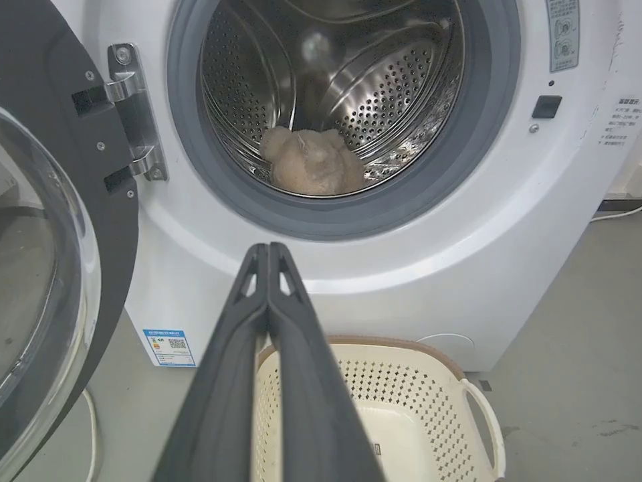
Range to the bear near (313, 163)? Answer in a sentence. From the viewpoint of this photo, the bear near (313, 163) is 20 inches away.
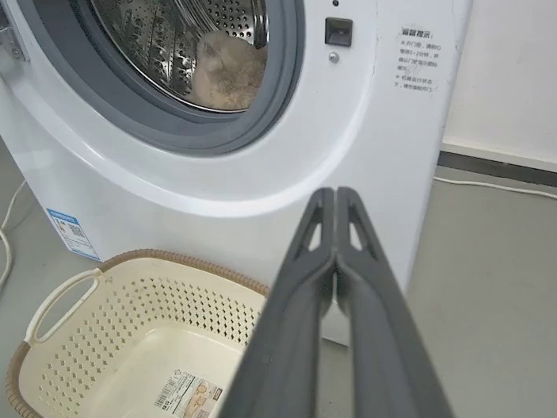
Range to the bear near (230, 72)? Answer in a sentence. From the viewpoint of this photo, the bear near (230, 72) is 22 inches away.
